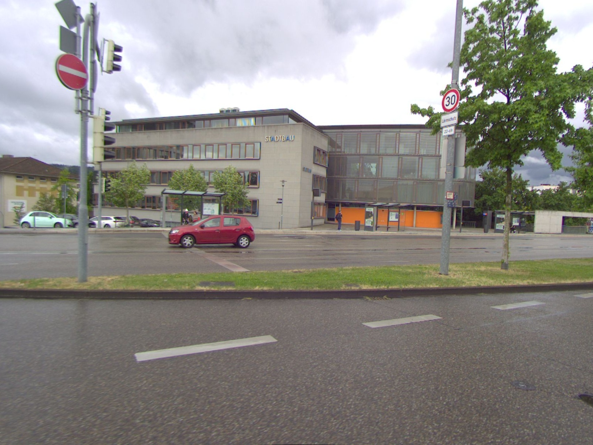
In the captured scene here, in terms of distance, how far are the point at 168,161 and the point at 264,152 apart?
14.4 metres

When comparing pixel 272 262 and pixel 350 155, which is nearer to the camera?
pixel 272 262

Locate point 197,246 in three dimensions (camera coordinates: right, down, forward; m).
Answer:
(-4.48, 1.06, 16.70)

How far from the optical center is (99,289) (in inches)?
258

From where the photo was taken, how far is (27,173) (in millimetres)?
67503

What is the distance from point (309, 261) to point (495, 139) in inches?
275

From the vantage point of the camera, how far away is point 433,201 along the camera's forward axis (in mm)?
50297

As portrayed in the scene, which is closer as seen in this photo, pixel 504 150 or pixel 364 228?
pixel 504 150

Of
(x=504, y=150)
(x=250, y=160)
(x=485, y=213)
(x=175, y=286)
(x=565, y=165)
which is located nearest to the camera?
(x=175, y=286)

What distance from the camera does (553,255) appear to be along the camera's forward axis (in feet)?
51.0

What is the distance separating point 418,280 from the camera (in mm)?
8327

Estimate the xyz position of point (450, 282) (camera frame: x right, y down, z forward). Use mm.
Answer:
(3533, 1326, 8303)

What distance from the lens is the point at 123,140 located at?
169 feet

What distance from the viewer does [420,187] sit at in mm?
50687

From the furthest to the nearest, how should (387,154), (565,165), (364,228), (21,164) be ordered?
1. (21,164)
2. (387,154)
3. (364,228)
4. (565,165)

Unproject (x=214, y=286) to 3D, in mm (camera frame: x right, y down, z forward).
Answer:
(-1583, 1187, 7059)

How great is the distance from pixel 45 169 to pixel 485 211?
78.6 meters

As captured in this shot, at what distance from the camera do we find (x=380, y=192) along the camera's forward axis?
169 ft

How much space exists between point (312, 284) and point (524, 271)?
6606 mm

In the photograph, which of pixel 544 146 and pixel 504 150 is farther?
pixel 504 150

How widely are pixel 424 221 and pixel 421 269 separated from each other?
44411 millimetres

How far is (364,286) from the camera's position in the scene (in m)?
7.72

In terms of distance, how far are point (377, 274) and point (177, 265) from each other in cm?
549
